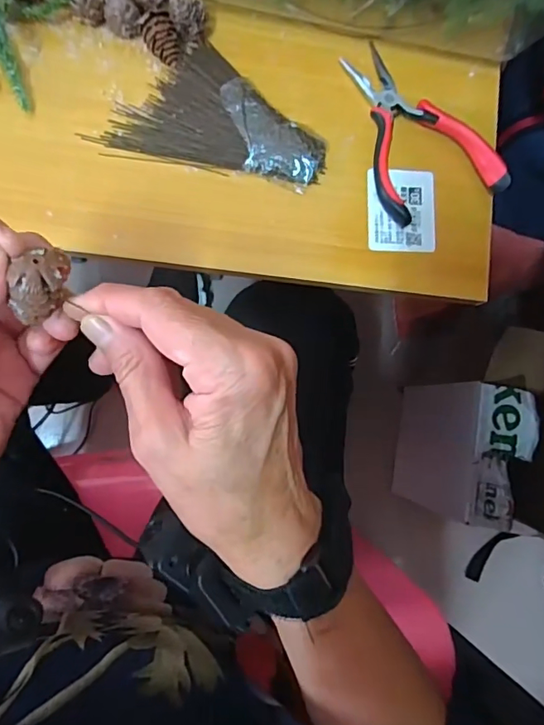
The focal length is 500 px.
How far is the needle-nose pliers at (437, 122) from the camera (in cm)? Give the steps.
Opposite edges: (342, 57), (404, 227)
Physical size parallel to the image plane ≈ 12.7 cm
Apparent size = sqrt((404 - 342)^2 + (227 - 57)^2) = 181 px
Depth = focal length * physical size / apparent size = 500 * 12.7 / 181 = 35.1 cm
